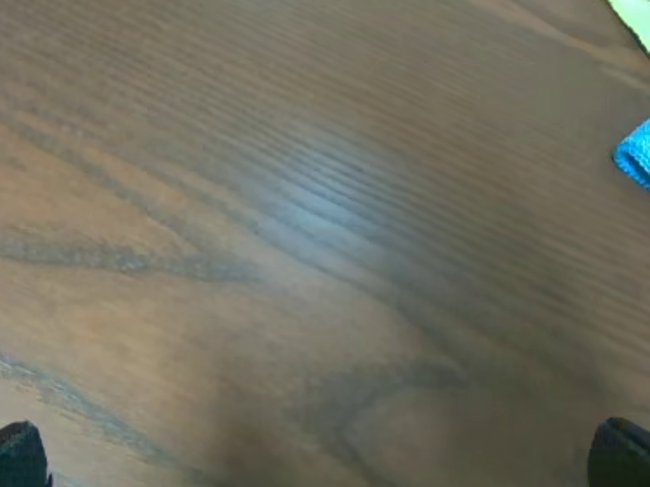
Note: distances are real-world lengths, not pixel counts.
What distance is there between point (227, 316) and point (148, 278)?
29mm

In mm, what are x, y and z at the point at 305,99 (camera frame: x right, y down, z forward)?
(-8, -58, 229)

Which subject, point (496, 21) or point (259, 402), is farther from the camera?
point (496, 21)

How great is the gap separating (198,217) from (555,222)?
14.4cm

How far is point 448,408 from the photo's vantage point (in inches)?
7.42

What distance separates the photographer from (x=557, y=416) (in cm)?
19.7

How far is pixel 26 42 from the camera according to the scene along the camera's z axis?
209 mm

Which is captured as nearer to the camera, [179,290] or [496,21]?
[179,290]

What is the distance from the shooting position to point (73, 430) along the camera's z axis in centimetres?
15.8

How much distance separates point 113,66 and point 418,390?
0.164 meters

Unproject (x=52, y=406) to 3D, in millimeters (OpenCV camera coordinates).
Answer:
(-79, 47, 159)

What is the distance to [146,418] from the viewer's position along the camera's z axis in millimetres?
164

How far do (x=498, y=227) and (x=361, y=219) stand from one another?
5.7 cm

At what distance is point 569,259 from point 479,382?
6.9 centimetres

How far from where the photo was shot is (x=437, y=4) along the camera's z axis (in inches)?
10.74

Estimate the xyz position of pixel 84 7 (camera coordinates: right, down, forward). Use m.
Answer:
(-0.096, -0.093, 0.222)

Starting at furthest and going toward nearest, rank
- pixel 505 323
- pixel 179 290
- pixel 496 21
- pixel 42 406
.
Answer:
pixel 496 21, pixel 505 323, pixel 179 290, pixel 42 406

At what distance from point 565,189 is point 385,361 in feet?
0.380

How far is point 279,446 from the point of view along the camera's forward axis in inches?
6.69

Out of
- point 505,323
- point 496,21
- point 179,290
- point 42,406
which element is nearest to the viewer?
point 42,406

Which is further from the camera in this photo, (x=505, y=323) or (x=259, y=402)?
(x=505, y=323)

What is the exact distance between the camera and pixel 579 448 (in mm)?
194

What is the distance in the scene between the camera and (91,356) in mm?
168
